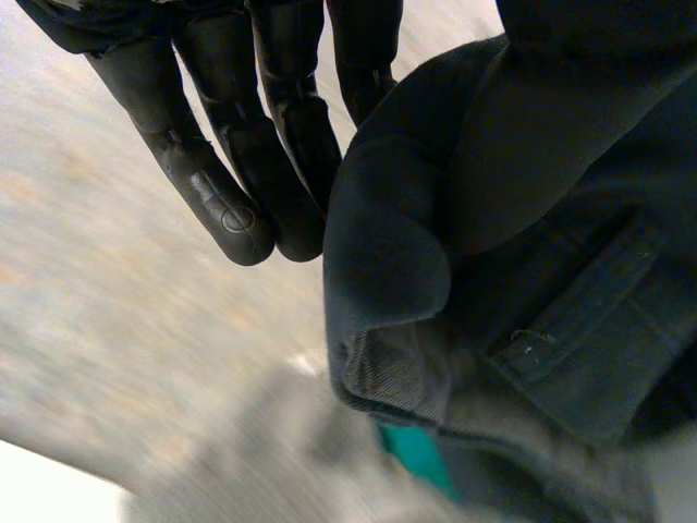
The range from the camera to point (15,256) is 0.508 meters.
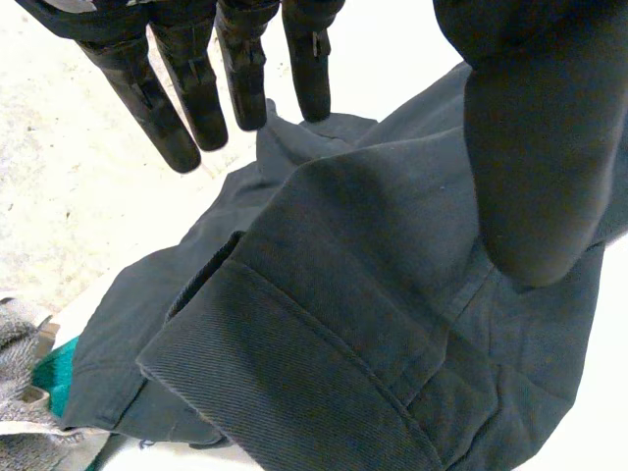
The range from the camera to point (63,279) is 0.608 meters.
